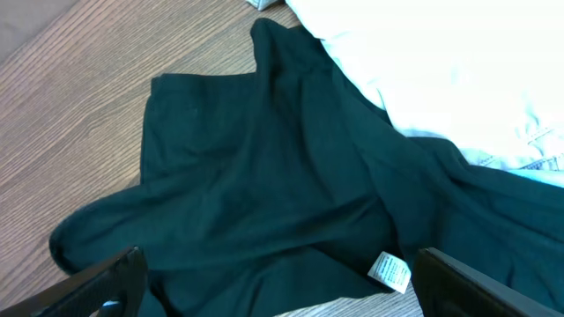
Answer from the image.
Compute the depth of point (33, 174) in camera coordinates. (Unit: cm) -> It's roughly 36.7 cm from the lens.
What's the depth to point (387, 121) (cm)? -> It's roughly 23.1 cm from the lens.
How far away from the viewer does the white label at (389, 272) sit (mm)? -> About 252 mm.
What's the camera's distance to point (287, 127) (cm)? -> It's 29.1 cm away.
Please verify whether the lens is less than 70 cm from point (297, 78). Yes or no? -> yes
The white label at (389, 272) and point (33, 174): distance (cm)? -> It comes to 43.9 cm.
